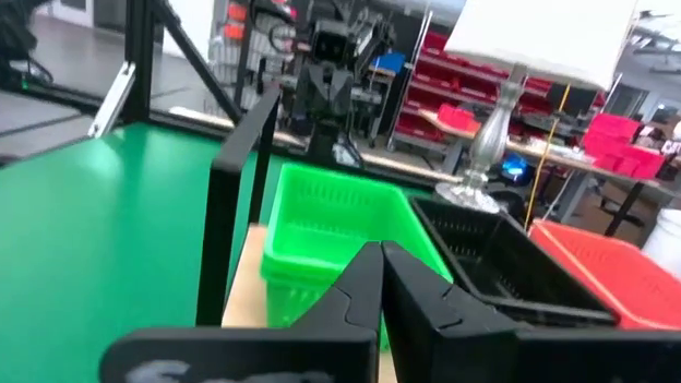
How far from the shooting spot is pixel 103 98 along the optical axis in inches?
28.26

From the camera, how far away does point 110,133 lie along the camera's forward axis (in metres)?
0.59

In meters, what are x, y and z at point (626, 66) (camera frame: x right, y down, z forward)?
(3.207, -1.405, 3.913)

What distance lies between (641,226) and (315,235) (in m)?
3.68

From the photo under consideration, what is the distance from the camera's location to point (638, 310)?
321mm

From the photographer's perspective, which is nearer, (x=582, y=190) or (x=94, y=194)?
(x=94, y=194)

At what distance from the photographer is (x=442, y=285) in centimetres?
7.4

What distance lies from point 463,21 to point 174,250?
521mm

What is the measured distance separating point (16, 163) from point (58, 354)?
1.052ft

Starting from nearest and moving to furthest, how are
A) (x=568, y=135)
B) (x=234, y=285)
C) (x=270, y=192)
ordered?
1. (x=234, y=285)
2. (x=270, y=192)
3. (x=568, y=135)

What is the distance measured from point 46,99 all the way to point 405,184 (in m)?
0.73

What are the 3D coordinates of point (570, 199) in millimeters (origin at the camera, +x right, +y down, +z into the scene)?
(2018, 68, 3070)

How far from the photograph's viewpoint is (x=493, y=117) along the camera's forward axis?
1.948ft

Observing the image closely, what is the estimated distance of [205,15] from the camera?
354.9 centimetres

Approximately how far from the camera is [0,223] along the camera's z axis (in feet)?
1.07

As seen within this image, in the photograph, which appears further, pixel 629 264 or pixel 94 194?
pixel 94 194

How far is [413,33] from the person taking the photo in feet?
13.24

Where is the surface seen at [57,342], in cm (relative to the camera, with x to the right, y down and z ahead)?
(-18.9, 10.1, 23.5)

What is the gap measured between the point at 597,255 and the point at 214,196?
15.15 inches

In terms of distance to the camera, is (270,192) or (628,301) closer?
(628,301)

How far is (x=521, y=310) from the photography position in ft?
0.66

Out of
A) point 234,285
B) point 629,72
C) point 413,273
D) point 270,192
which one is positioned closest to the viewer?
point 413,273

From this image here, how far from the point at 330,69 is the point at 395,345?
46.0 cm
